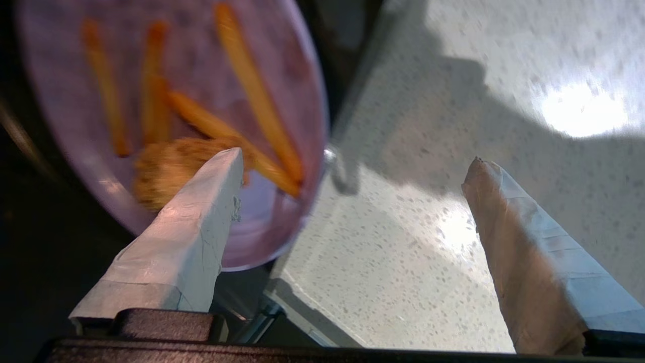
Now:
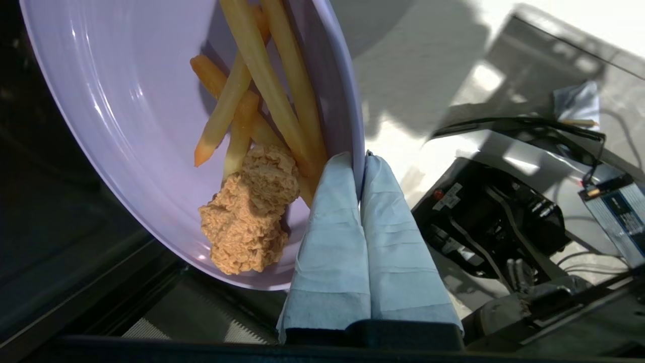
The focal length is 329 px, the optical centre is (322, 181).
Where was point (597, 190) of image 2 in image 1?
out of view
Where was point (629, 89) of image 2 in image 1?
out of view
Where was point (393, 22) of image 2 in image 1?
out of view
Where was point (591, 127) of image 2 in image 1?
out of view
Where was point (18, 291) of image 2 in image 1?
out of view
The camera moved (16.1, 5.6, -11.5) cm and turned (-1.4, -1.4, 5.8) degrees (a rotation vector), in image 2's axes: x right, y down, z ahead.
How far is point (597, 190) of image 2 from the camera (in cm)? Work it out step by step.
In image 1: out of view, so can't triangulate
Depth by eye ~ 74.0 cm
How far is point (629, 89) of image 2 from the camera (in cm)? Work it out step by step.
In image 1: out of view, so can't triangulate
Depth by eye ~ 84.8 cm
